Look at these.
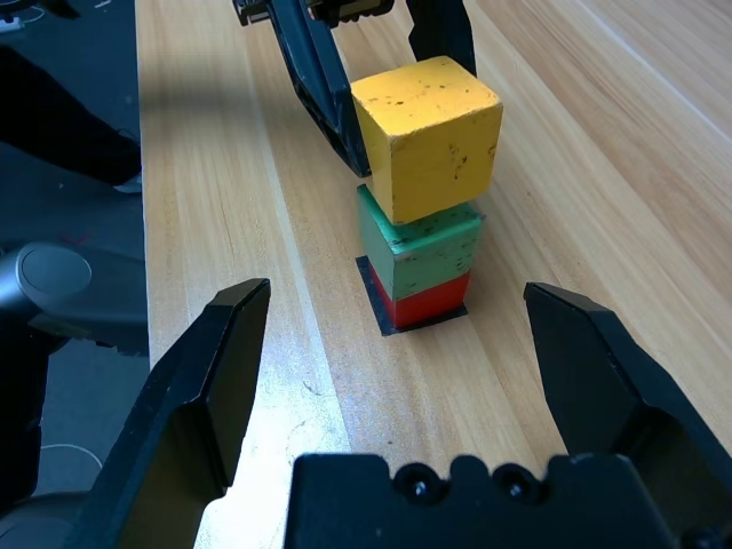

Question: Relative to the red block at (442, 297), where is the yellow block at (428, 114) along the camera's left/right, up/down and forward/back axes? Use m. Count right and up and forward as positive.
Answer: -0.020, +0.066, -0.081

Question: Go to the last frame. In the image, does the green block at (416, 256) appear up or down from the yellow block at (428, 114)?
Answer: down

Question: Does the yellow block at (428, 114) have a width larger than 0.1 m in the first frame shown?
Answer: no

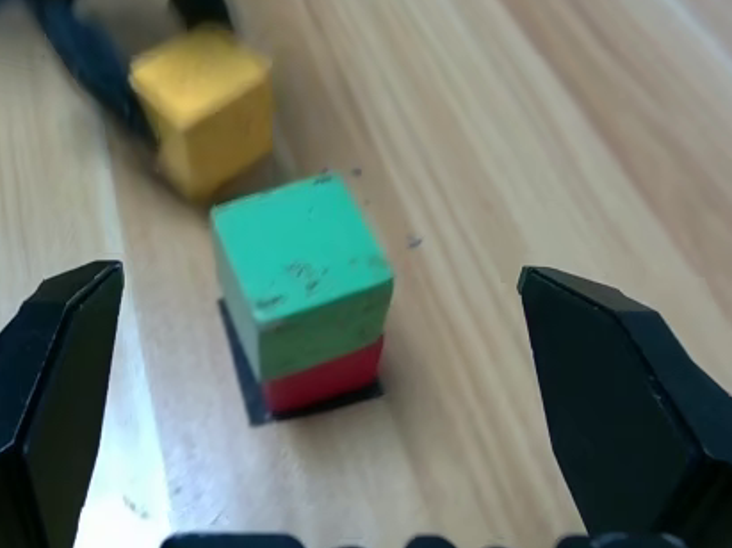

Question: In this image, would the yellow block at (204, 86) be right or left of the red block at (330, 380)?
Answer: left

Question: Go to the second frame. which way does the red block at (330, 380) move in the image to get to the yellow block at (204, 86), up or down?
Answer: up

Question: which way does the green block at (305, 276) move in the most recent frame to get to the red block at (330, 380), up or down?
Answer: down

